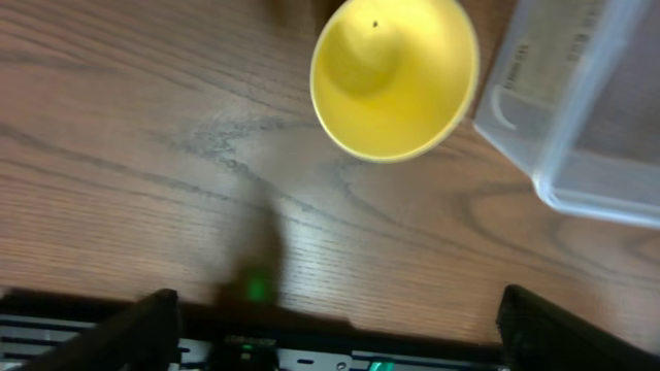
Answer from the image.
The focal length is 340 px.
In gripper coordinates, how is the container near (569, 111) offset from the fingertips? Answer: The fingertips need to go 10.6 cm to the right, 3.7 cm up and 7.7 cm forward.
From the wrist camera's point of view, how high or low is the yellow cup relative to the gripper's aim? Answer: Move 4.2 cm up.
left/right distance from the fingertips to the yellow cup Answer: Roughly 4.1 cm to the right for the yellow cup.
